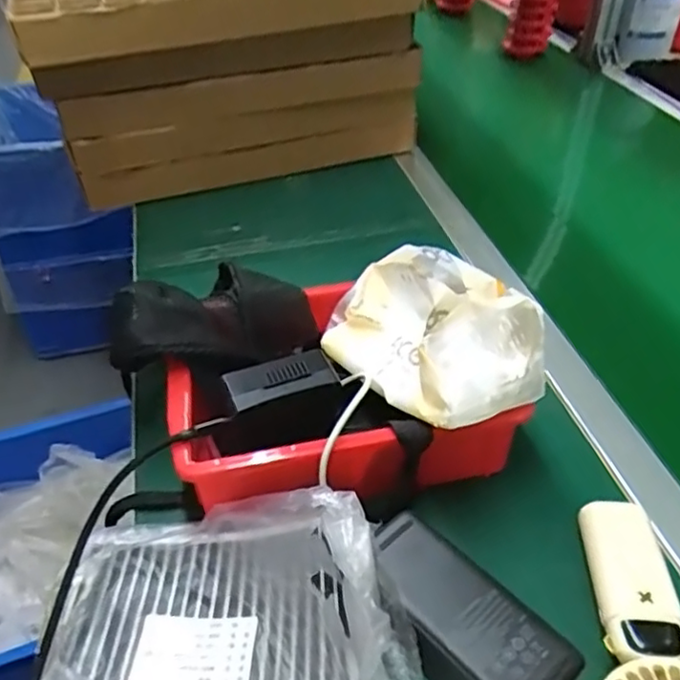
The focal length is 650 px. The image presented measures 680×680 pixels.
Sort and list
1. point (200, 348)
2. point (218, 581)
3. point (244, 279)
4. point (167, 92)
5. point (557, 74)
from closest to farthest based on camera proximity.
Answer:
point (218, 581)
point (200, 348)
point (244, 279)
point (167, 92)
point (557, 74)

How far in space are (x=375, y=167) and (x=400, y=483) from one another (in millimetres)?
555

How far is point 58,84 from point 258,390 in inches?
17.30

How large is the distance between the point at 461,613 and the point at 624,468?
172 mm

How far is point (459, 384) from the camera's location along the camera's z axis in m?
0.408

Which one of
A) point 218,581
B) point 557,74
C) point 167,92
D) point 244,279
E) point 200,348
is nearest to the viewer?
point 218,581

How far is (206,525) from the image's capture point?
1.390 feet

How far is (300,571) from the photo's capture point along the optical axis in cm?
37.9

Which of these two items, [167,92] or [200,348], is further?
[167,92]

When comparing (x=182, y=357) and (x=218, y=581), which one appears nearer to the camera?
(x=218, y=581)

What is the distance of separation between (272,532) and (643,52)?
1288 mm

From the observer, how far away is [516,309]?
16.53 inches

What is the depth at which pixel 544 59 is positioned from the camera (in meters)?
1.376

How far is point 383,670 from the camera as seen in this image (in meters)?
0.329

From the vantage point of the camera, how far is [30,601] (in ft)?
3.121

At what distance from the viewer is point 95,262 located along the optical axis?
1.506 m

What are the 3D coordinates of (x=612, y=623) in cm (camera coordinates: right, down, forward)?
(15.5, 16.1, 36.8)

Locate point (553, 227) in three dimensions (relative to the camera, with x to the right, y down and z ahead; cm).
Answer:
(49.6, -26.1, 150.5)

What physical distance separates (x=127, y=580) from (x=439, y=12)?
176.2 cm

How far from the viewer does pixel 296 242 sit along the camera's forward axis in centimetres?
73.5

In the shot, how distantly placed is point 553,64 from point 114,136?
1005 millimetres

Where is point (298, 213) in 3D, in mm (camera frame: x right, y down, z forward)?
(-52, -157, 804)

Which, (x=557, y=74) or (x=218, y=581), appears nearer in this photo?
(x=218, y=581)
